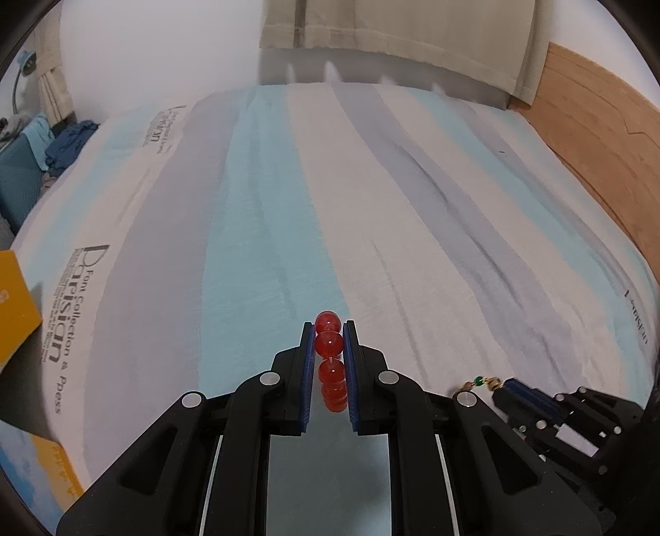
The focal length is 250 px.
Figure out whether the point at 298,321 or the point at 320,486 is nearer the camera. Answer: the point at 320,486
Seen from the camera, which is farther off, the point at 495,354 or the point at 466,419? Answer: the point at 495,354
How far away from the viewer does the point at 348,363 sit? Answer: 0.088 meters
Roughly how much farther back than the point at 154,240 is the point at 388,115? Answer: 0.316 meters
In three-dimensional space, how far apart are the point at 154,240 and the point at 495,354? Answer: 0.433 meters
Calculate the distance from the point at 466,419 to the point at 298,321. Answer: 0.188 meters
Length of the straight line joining the point at 348,363 and the point at 388,115? Answer: 0.711 meters
